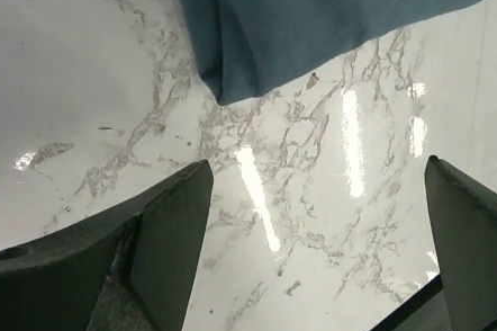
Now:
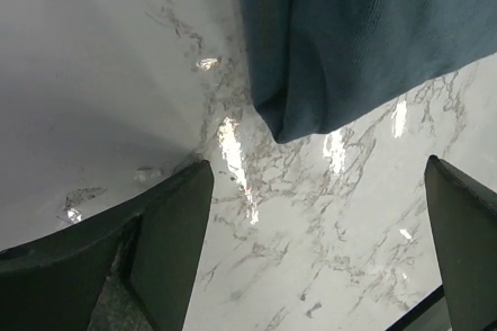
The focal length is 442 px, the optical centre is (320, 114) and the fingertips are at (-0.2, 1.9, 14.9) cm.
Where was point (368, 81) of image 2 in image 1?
[283, 43]
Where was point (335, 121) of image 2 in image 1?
[266, 83]
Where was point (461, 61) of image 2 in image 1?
[375, 27]
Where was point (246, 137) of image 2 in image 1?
[197, 105]
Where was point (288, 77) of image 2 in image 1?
[222, 47]
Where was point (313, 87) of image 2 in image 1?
[241, 52]
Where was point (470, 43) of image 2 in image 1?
[376, 9]
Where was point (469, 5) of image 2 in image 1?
out of view
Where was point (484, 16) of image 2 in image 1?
out of view
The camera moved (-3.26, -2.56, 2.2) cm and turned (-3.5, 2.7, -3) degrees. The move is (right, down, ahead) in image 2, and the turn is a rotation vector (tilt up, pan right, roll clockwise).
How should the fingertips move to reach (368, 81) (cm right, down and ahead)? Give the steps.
Same point in image 1: (283, 43)
Lens distortion: small
With the camera's turn undone = (283, 43) rotated by (3.5, -2.7, 3) degrees = (266, 12)
Parallax in x = 266 - 368 = -102 px
Pixels from centre = 266 - 320 = -54 px
Depth = (focal length * move right - pixels from centre * move ahead) / parallax = (442 * (-3.26) - (-54) * 2.2) / (-102) = (-1440.92 - (-118.8)) / (-102) = -1322.12 / (-102) = 13.0 cm
Right of the camera = (x - centre x) * depth / focal length = (368 - 320) * 13.0 / 442 = 1.4 cm
Down from the camera = (y - centre y) * depth / focal length = (81 - 114) * 13.0 / 442 = -1.0 cm
From the fingertips = (right, down, depth) - fingertips = (1.4, -1.0, 13.0) - (-0.2, 1.9, 14.9) = (1.6, -2.9, -1.9) cm
If I closed now, would that point be between the fingertips? no
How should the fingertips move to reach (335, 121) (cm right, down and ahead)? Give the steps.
Same point in image 1: (266, 83)
Lens distortion: small
With the camera's turn undone = (266, 83) rotated by (3.5, -2.7, 3) degrees = (247, 52)
Parallax in x = 247 - 335 = -88 px
Pixels from centre = 247 - 320 = -73 px
Depth = (focal length * move right - pixels from centre * move ahead) / parallax = (442 * (-3.26) - (-73) * 2.2) / (-88) = (-1440.92 - (-160.6)) / (-88) = -1280.32 / (-88) = 14.5 cm
Right of the camera = (x - centre x) * depth / focal length = (335 - 320) * 14.5 / 442 = 0.5 cm
Down from the camera = (y - centre y) * depth / focal length = (121 - 114) * 14.5 / 442 = 0.2 cm
From the fingertips = (right, down, depth) - fingertips = (0.5, 0.2, 14.5) - (-0.2, 1.9, 14.9) = (0.7, -1.7, -0.4) cm
If I closed now, would that point be between the fingertips? maybe
